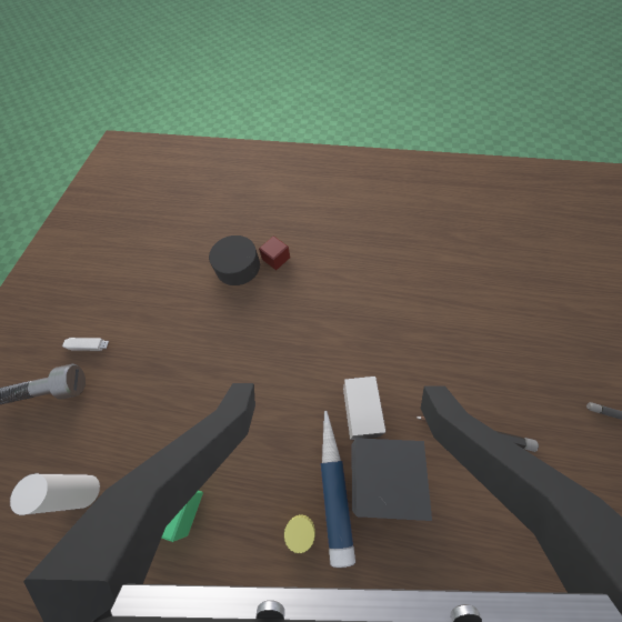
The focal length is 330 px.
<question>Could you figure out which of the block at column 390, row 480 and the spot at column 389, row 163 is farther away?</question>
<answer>the spot at column 389, row 163</answer>
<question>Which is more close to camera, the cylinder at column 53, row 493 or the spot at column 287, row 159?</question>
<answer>the cylinder at column 53, row 493</answer>
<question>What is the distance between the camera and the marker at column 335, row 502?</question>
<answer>9.9 in</answer>
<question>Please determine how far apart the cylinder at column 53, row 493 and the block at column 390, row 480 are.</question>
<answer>9.3 in</answer>
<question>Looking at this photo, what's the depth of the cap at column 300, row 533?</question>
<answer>9.7 in</answer>
